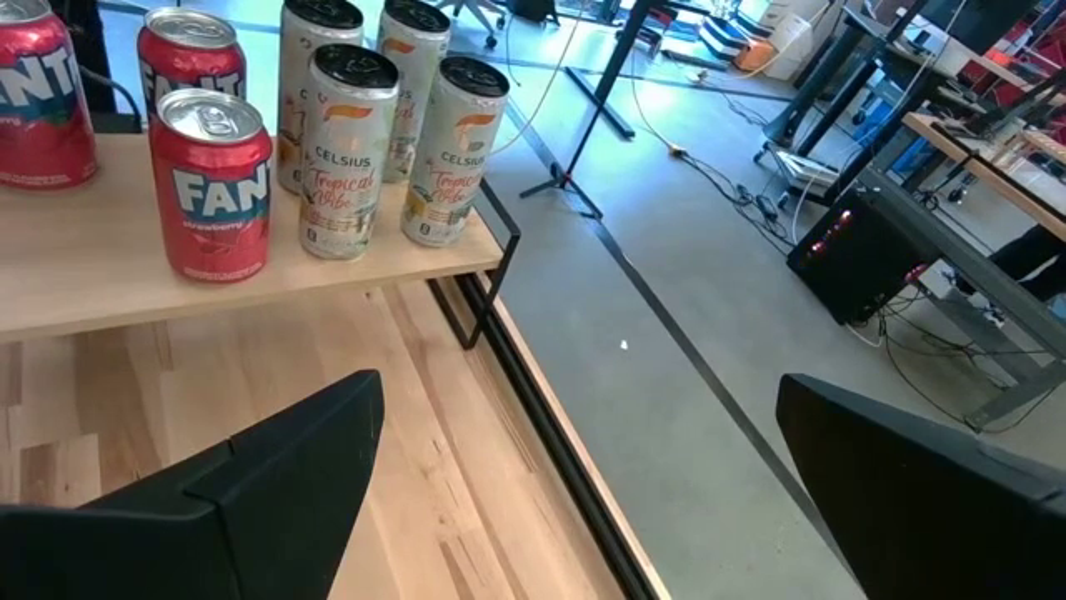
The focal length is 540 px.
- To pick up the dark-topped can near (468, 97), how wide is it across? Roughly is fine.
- Looks like 5 cm.
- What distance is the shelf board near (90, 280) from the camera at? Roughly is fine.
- I'd estimate 35 cm.
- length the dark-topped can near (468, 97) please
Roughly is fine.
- Somewhere around 16 cm.
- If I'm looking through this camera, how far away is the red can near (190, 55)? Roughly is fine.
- 36 cm from the camera.
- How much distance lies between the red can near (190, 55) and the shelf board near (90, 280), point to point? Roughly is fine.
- 16 cm or so.
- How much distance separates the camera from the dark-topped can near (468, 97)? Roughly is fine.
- Looks like 39 cm.
